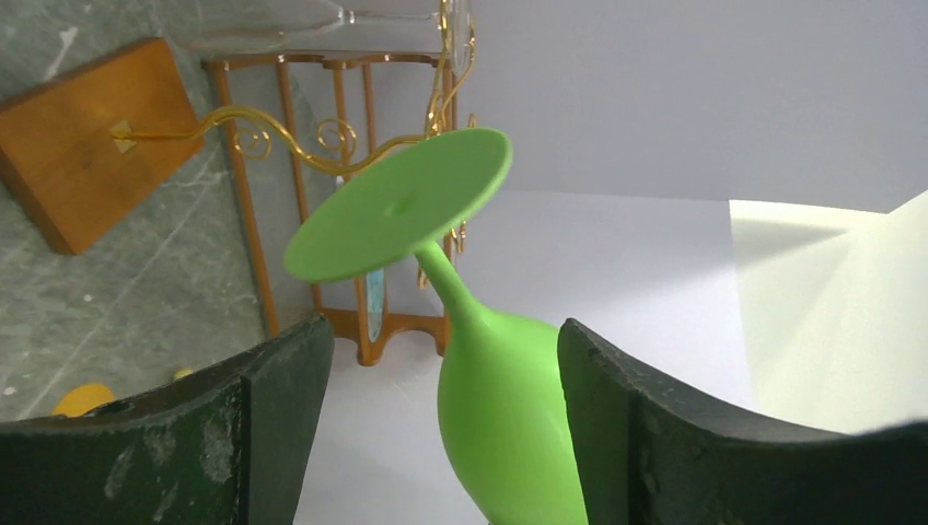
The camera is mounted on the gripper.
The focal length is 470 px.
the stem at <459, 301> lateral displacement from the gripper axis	0.5 cm to the right
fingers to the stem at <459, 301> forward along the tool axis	0.9 cm
